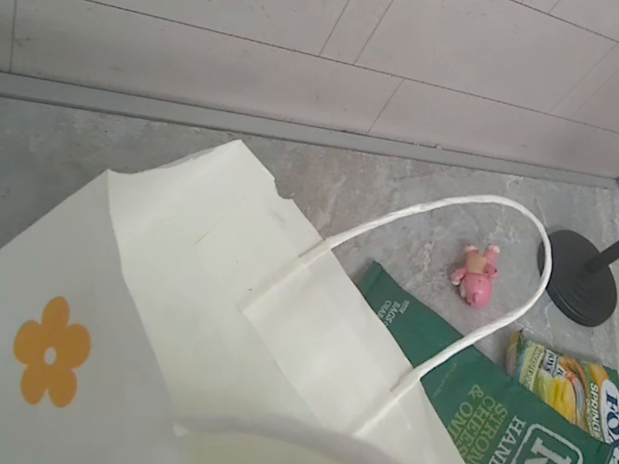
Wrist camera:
How far is the surface at (540, 86) from the surface at (403, 285)? Answer in a sentence.
In the real scene, the surface at (540, 86) and the surface at (403, 285) are separated by 28.0 centimeters, point to point.
I need to know: is the surface at (416, 77) over 37 centimeters from the camera?
yes
Tell me if the surface at (540, 86) is farther away than the surface at (253, 47).
yes
